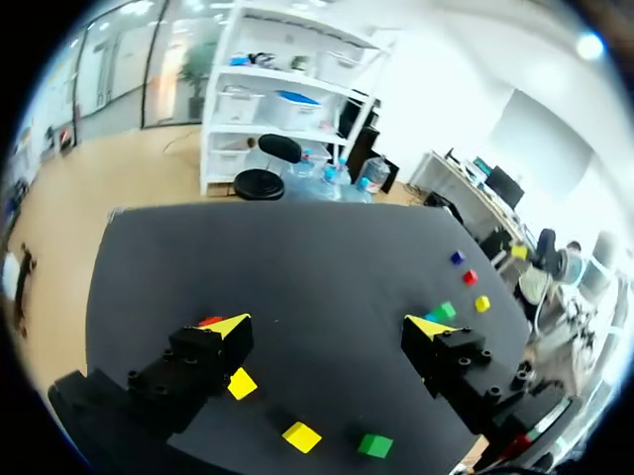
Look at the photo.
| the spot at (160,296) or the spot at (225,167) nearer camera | spot at (160,296) |
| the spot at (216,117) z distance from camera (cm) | 106.4 |
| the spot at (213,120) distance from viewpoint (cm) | 107.2 |
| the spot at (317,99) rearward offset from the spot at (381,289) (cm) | 114.2 |
